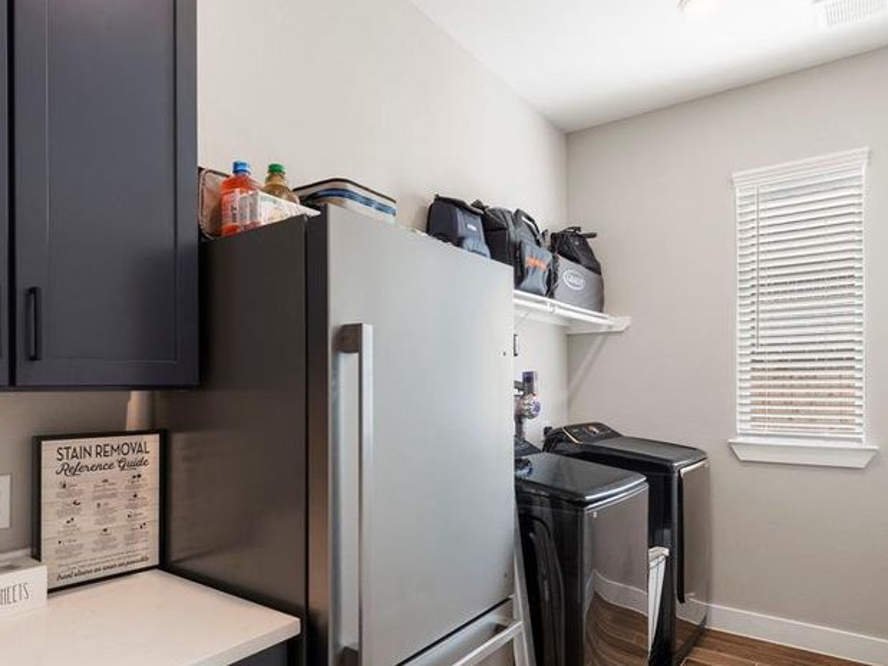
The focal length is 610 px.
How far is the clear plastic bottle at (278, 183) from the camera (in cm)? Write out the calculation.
Endpoints: (262, 188), (298, 199)
True span ≈ 10.0 cm
Span in the image = √((298 − 262)² + (199 − 188)²) = 38 px
Depth = focal length × true span ÷ span in the image = 610 × 10.0 ÷ 38 = 160.5 cm
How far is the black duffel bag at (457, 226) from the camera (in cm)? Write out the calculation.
Endpoints: (426, 223), (489, 247)
True span ≈ 25.9 cm
Span in the image = √((489 − 426)² + (247 − 223)²) = 67 px
Depth = focal length × true span ÷ span in the image = 610 × 25.9 ÷ 67 = 235.8 cm
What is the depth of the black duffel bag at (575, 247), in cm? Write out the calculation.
Endpoints: (549, 242), (600, 264)
True span ≈ 29.5 cm
Span in the image = √((600 − 549)² + (264 − 242)²) = 56 px
Depth = focal length × true span ÷ span in the image = 610 × 29.5 ÷ 56 = 321.3 cm
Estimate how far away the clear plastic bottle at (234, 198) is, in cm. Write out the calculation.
Endpoints: (241, 161), (236, 233)
True span ≈ 17.1 cm
Span in the image = √((241 − 236)² + (233 − 161)²) = 72 px
Depth = focal length × true span ÷ span in the image = 610 × 17.1 ÷ 72 = 144.9 cm
